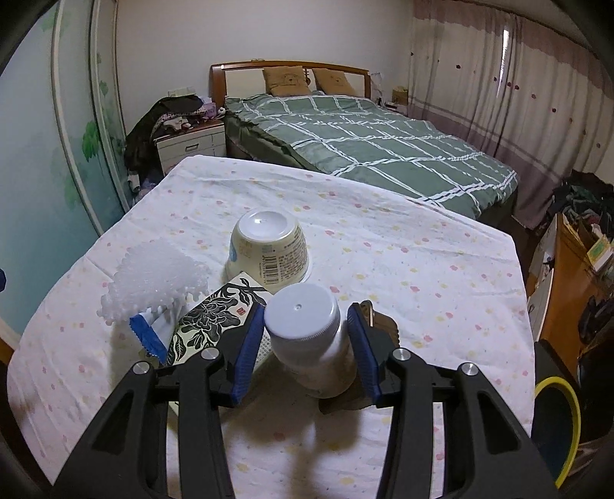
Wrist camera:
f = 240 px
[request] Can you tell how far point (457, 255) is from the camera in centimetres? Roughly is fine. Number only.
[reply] 27
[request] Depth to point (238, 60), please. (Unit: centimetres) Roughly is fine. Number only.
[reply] 165
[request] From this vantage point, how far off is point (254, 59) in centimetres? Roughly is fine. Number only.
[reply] 171
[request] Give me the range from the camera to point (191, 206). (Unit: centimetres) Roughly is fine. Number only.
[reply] 33
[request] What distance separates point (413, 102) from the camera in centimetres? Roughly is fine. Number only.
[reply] 254
